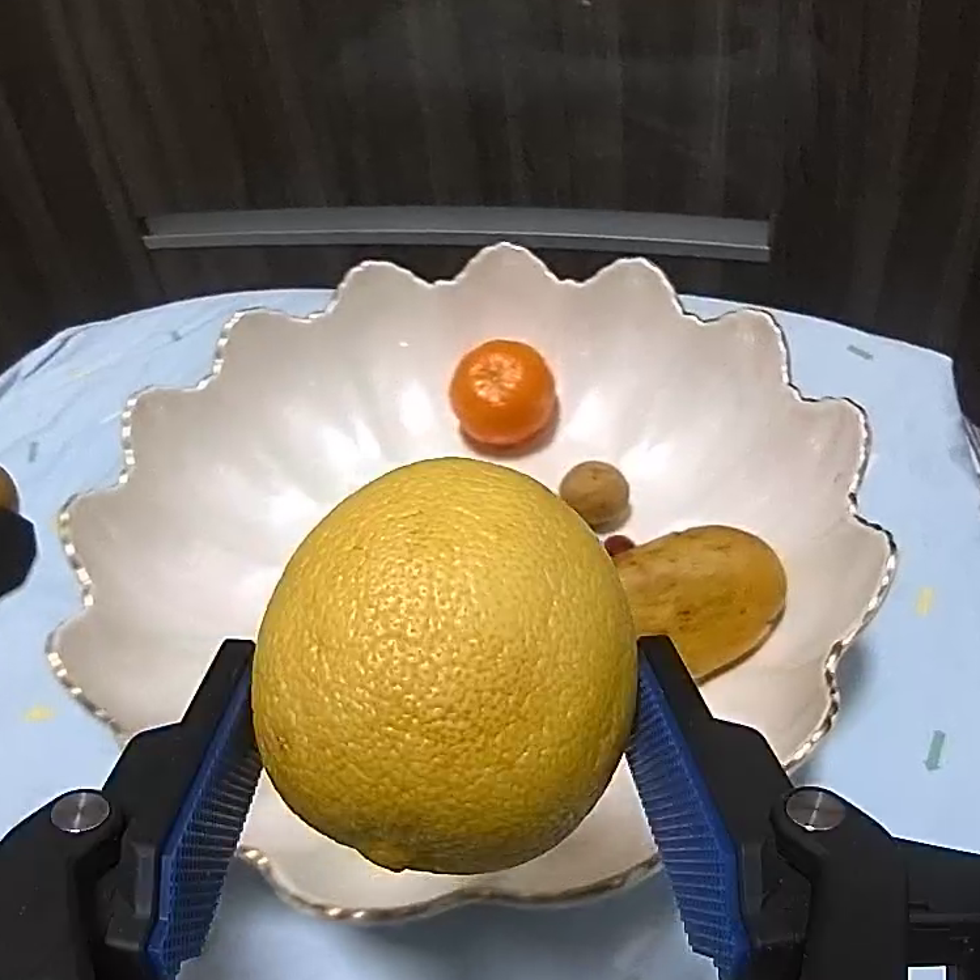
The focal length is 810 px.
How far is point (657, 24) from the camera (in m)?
0.498
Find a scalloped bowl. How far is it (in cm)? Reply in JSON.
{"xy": [312, 406], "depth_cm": 35.9}
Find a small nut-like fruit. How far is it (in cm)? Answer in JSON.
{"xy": [595, 488], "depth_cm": 30.1}
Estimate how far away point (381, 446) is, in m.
0.364
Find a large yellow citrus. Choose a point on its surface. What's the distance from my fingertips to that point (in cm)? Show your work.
Where the fingertips would meet: at (448, 666), depth: about 12.9 cm
Large yellow citrus: at (442, 683), depth: about 8.8 cm
Forward = object depth - fingertip depth = 8.8 - 12.9 = -4.1 cm
Right of the fingertips: about -0.1 cm
Down from the fingertips: about -1.0 cm
Total distance = sqrt(forward^2 + right^2 + down^2) = sqrt((-4.1)^2 + (-0.1)^2 + (-1.0)^2) = 4.2 cm
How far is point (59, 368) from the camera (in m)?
0.458
